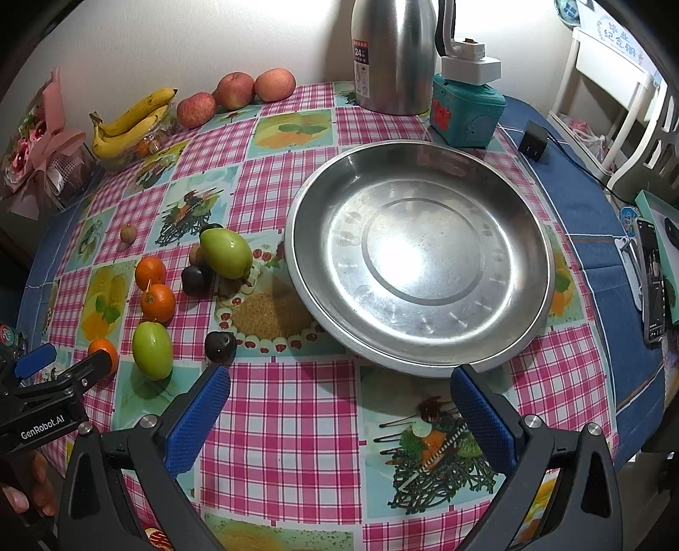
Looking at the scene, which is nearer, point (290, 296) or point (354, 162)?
point (290, 296)

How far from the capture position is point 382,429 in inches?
6.22

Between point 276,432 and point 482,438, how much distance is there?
14.1cm

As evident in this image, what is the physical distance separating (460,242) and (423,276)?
0.179 ft

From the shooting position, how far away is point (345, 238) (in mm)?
228

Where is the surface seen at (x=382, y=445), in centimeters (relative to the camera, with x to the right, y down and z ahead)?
(2.9, 10.4, 15.2)

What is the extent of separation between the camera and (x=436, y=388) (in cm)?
16.8

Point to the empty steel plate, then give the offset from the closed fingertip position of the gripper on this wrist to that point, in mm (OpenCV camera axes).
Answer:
(417, 259), offset (67, -64, 87)

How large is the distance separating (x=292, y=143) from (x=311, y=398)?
29.9 centimetres

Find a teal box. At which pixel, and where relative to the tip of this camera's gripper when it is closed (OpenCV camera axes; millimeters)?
[464,110], offset (145, -247, 93)

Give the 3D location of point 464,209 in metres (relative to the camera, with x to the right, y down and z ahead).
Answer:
(0.128, -0.084, 0.234)

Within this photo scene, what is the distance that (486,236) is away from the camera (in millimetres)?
220

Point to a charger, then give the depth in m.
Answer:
(534, 144), 0.249 m

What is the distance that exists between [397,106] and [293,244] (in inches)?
11.38

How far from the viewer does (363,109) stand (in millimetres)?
331

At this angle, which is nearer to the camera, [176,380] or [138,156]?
[176,380]

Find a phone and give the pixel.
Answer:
(653, 280)

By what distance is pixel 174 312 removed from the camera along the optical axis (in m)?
0.214

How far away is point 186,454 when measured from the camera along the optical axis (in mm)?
62

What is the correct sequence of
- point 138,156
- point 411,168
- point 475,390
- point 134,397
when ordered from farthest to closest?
point 138,156 → point 411,168 → point 134,397 → point 475,390

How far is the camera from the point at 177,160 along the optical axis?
0.320 meters
